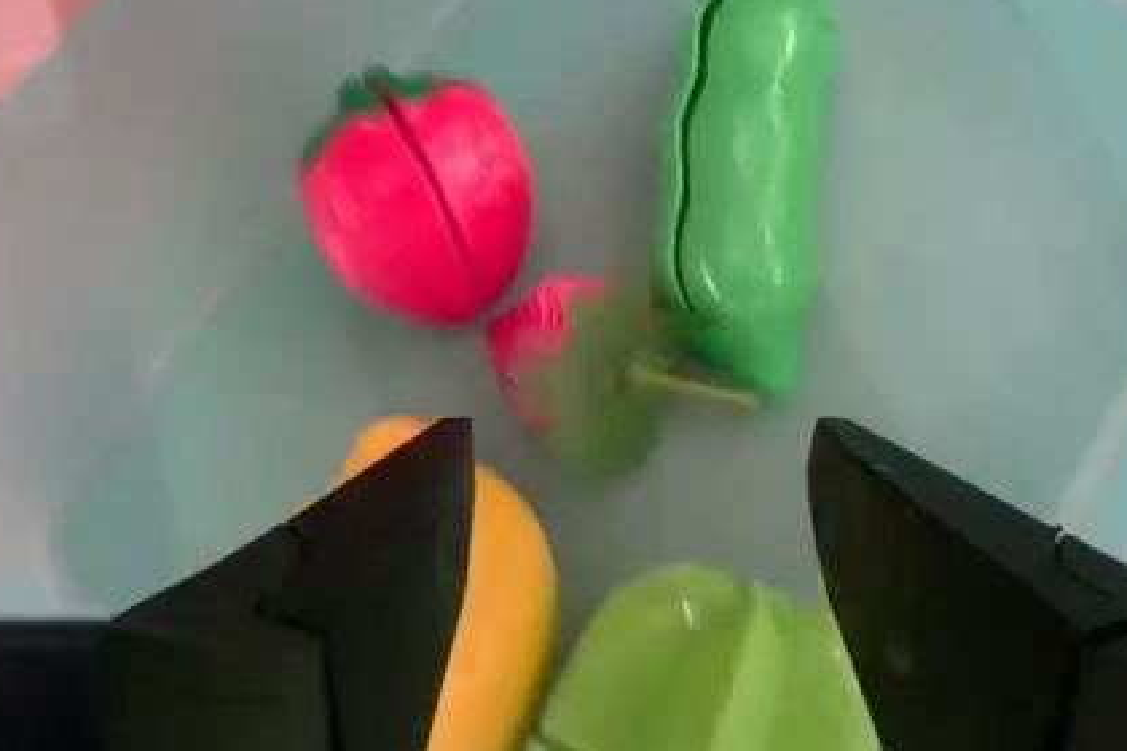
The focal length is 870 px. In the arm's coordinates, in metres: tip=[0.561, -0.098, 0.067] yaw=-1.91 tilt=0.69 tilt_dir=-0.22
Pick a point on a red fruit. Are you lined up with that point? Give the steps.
Red fruit: at (419, 197)
Where the gripper would land, going straight down: (654, 511)
Error right in the picture ~ -0.037 m
Error up in the picture ~ 0.047 m
Picture right, in the arm's axes = (cos(yaw), sin(yaw)) = (cos(-1.91), sin(-1.91)) = (-0.333, -0.943)
Picture up, in the arm's axes = (-sin(yaw), cos(yaw)) = (0.943, -0.333)
Move = error right * picture right + error up * picture up = -0.037 * (-0.333, -0.943) + 0.047 * (0.943, -0.333) = (0.057, 0.019) m
Goal = tip + move = (0.561, -0.098) + (0.057, 0.019) = (0.618, -0.079) m
Distance to move = sqrt(0.057**2 + 0.019**2) = 0.060 m
Lined up (within 0.02 m)? 0.060 >= 0.02, so no
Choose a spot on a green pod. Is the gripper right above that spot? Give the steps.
Green pod: at (747, 167)
Where the gripper would land, going straight down: (654, 511)
Error right in the picture ~ 0.020 m
Error up in the picture ~ 0.058 m
Picture right, in the arm's axes = (cos(yaw), sin(yaw)) = (cos(-1.91), sin(-1.91)) = (-0.333, -0.943)
Picture up, in the arm's axes = (-sin(yaw), cos(yaw)) = (0.943, -0.333)
Move = error right * picture right + error up * picture up = 0.020 * (-0.333, -0.943) + 0.058 * (0.943, -0.333) = (0.048, -0.038) m
Goal = tip + move = (0.561, -0.098) + (0.048, -0.038) = (0.609, -0.136) m
Distance to move = sqrt(0.048**2 + (-0.038)**2) = 0.061 m
Lined up (within 0.02 m)? 0.061 >= 0.02, so no
